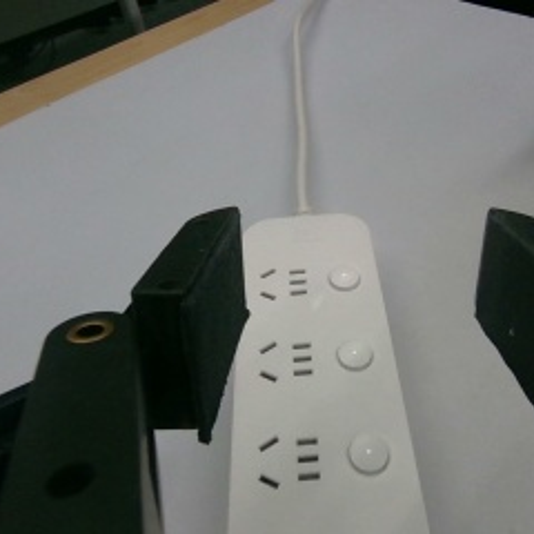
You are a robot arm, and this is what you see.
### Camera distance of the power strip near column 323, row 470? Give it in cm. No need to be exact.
about 18 cm

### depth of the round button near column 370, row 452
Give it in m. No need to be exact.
about 0.18 m

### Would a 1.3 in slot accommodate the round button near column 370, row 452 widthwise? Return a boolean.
true

